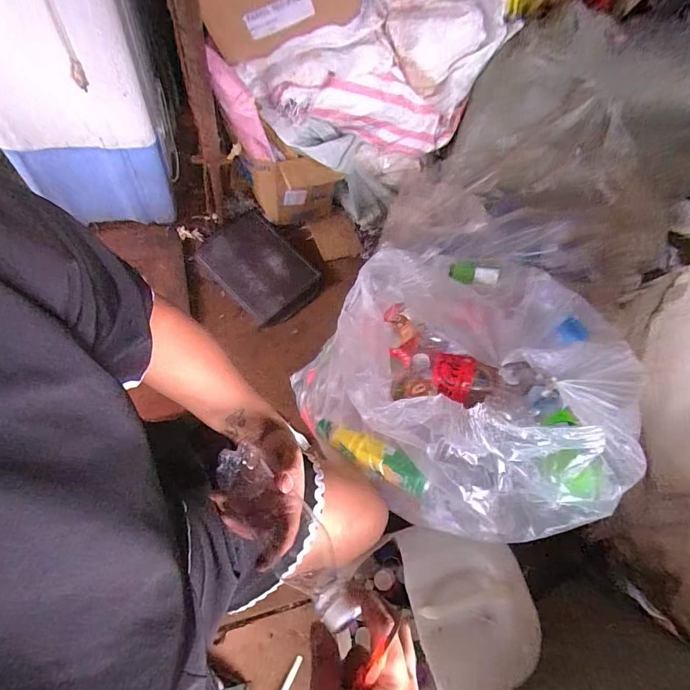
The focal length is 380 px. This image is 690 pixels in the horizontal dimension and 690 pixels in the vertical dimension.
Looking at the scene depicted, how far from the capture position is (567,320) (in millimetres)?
631

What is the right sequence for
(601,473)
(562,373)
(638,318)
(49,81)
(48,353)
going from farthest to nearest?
(638,318)
(49,81)
(562,373)
(601,473)
(48,353)

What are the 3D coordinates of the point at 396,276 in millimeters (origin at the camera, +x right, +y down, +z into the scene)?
(79, -106, 627)

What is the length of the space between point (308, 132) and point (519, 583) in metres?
1.12

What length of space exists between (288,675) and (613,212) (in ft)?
4.52

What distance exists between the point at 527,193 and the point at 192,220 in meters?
1.03

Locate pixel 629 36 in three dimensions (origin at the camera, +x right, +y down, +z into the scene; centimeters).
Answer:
(81.4, -87.8, 123.5)

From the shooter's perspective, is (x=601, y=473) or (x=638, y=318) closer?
(x=601, y=473)

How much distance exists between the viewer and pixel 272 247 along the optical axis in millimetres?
1285

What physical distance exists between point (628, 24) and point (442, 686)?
1754 mm

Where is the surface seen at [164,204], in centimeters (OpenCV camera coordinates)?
(-57.2, -43.5, 121.2)

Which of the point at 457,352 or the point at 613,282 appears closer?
the point at 457,352

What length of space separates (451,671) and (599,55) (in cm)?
153.1

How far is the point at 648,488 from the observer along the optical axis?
0.83 m

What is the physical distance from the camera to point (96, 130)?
3.217 feet

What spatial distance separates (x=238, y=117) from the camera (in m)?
1.02

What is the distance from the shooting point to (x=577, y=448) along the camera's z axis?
391mm

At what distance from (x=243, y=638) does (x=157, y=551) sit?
71.4cm

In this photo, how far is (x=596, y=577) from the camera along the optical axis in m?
0.85

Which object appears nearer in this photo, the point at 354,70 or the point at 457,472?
the point at 457,472

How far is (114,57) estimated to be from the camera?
2.917ft

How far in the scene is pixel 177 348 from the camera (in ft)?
1.23

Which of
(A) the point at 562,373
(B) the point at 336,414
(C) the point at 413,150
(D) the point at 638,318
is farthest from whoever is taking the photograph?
(C) the point at 413,150
